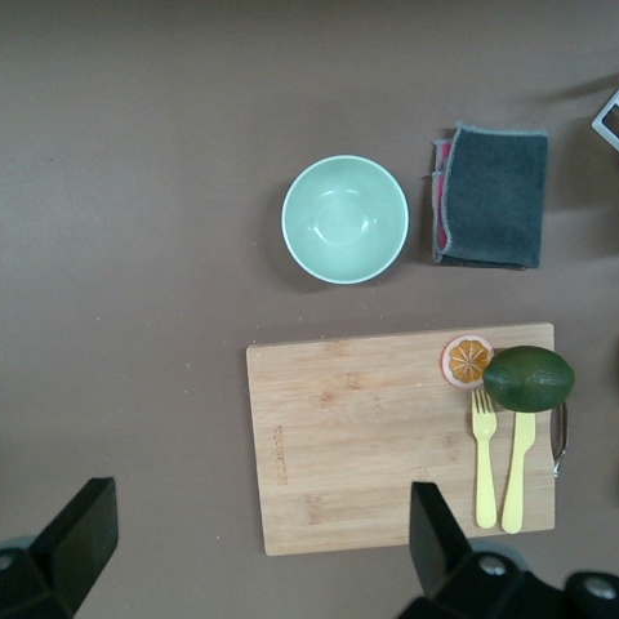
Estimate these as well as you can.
Centering the claw on the grey cloth near (488,183) means moving it 20 cm to the right and 15 cm up.
The TCP reaches the pale green bowl near (344,218) after a tool-frame translation of 6 cm to the right, 11 cm up and 36 cm forward.
The TCP must translate sideways to align with the dried orange slice near (468,353), by 19 cm to the right.
From the hand's current position, the cutting board near (359,418) is to the right.
